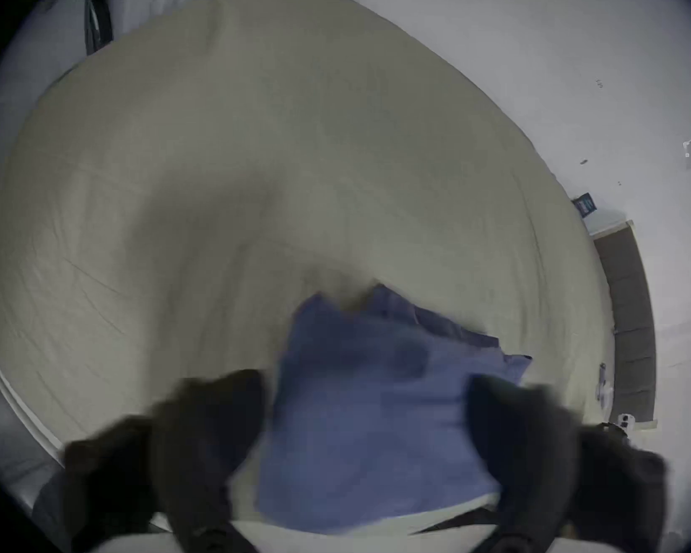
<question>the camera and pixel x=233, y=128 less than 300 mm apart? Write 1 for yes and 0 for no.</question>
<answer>1</answer>
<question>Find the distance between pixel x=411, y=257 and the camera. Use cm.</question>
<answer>21.1 cm</answer>
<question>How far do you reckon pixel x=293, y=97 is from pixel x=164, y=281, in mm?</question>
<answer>215 mm</answer>
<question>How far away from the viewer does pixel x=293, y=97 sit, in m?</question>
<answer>0.202 m</answer>
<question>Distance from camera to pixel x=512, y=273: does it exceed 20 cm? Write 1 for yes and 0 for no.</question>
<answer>1</answer>
